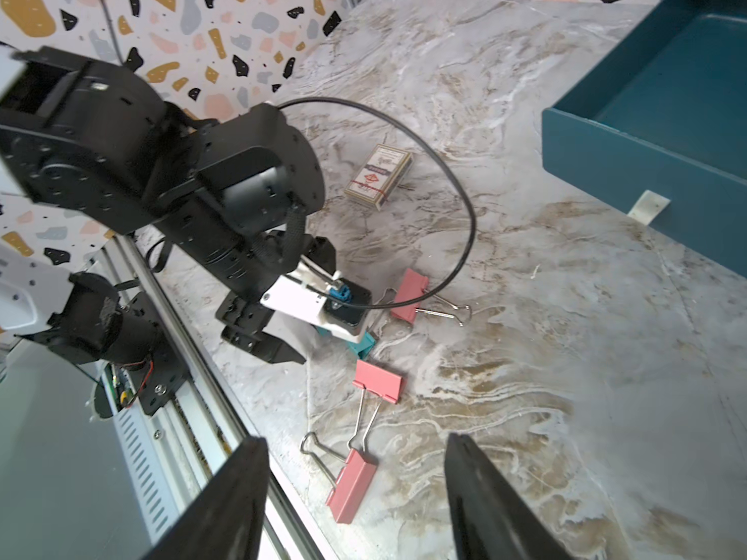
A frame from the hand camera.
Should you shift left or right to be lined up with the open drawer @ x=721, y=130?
right

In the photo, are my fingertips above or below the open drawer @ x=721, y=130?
below

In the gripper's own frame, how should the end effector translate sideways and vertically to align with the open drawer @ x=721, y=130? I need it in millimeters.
right 270 mm / up 55 mm

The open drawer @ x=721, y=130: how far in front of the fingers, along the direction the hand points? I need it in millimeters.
about 207 mm

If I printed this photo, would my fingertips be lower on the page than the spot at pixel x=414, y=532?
no

